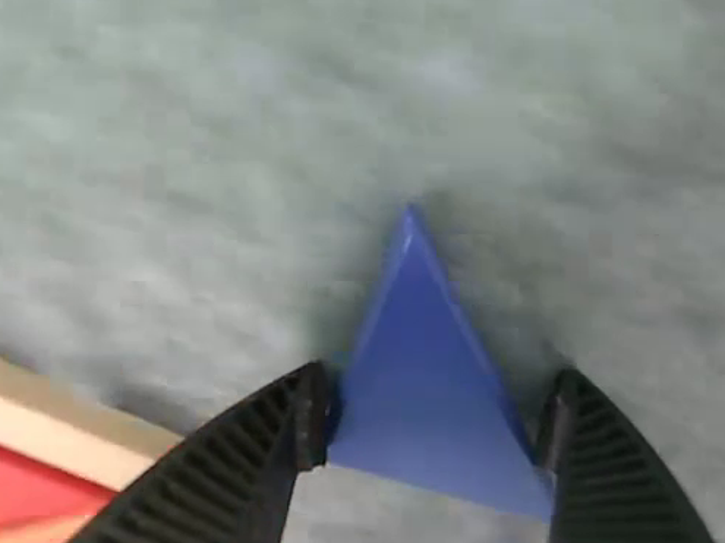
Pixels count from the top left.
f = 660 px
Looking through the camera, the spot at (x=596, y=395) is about 4.2 inches away.
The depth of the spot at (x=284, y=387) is 4.2 inches.
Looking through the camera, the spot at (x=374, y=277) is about 4.2 inches away.
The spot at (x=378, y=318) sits 4.1 inches from the camera.
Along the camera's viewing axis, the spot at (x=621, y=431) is 3.9 inches out.
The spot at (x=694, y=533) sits 3.3 inches from the camera.
